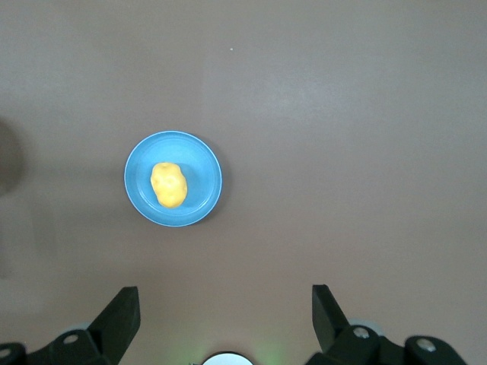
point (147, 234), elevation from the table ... 0 mm
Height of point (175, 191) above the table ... 56 mm
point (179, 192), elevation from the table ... 53 mm
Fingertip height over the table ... 461 mm
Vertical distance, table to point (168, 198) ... 59 mm
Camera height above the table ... 612 mm
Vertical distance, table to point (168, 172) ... 52 mm
